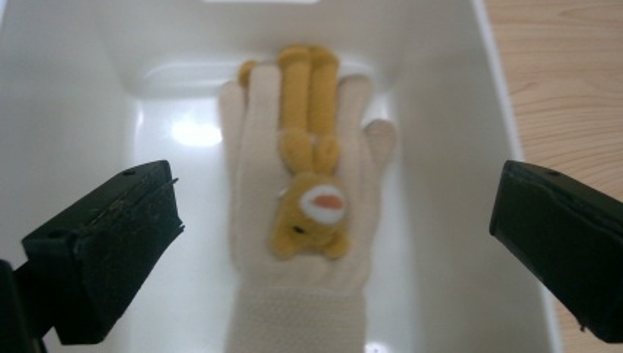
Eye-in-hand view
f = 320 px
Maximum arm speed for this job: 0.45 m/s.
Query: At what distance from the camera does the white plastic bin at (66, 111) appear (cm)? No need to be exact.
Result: 15 centimeters
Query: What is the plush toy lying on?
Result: The plush toy is lying on a cream knitted glove.
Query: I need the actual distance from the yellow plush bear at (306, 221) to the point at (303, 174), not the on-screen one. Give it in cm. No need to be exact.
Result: 3 centimeters
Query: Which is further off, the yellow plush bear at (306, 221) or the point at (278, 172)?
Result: the point at (278, 172)
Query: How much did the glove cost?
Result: Can't tell from the photo.
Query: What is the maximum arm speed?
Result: 0.45 m/s
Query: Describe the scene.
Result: A white plastic bin sits on a light wood-grain surface. Inside it, a small yellow-brown plush animal lies on a cream knitted glove. Two dark gripper fingers show at the left and right edges.
